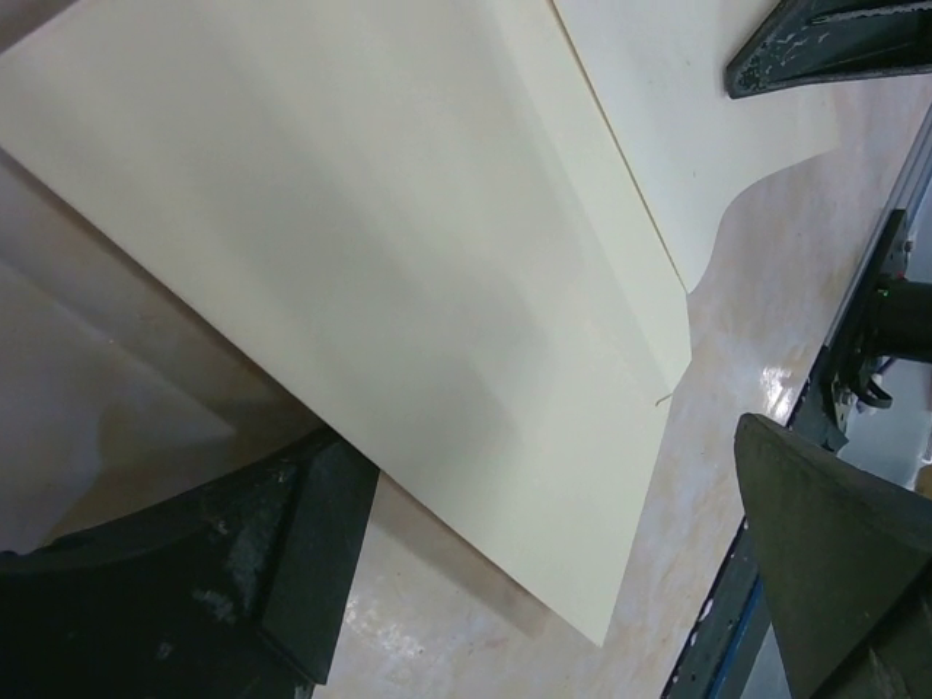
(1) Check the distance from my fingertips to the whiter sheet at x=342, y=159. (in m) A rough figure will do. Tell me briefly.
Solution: Right now, the whiter sheet at x=342, y=159 is 0.08 meters from the gripper tips.
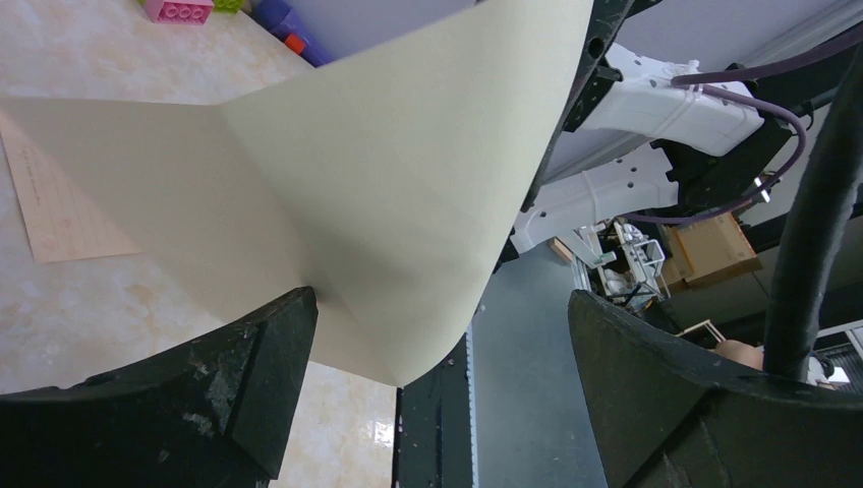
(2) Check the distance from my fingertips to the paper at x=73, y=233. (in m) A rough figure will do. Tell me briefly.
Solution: Right now, the paper at x=73, y=233 is 0.34 meters from the gripper tips.
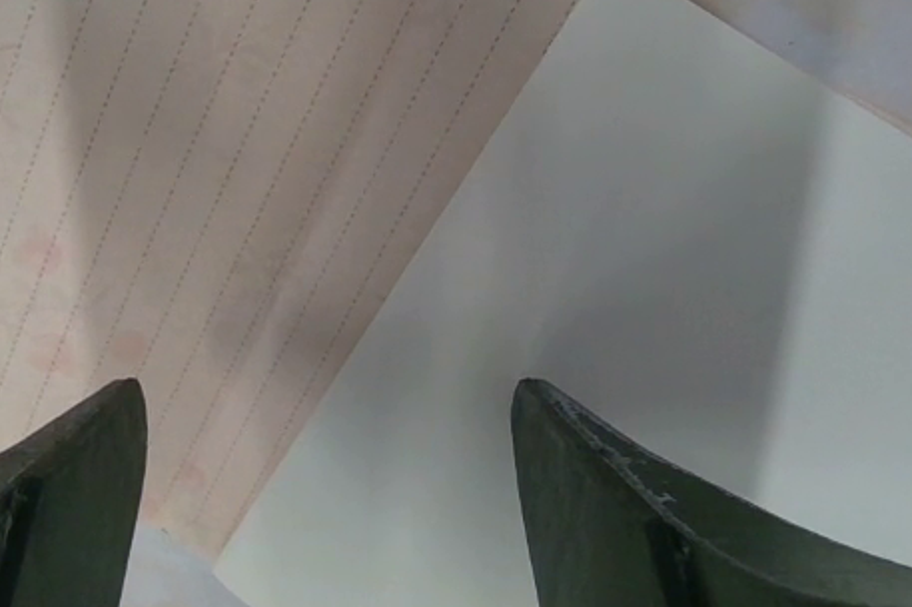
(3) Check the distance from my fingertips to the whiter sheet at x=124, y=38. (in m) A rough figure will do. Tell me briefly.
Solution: Right now, the whiter sheet at x=124, y=38 is 0.08 meters from the gripper tips.
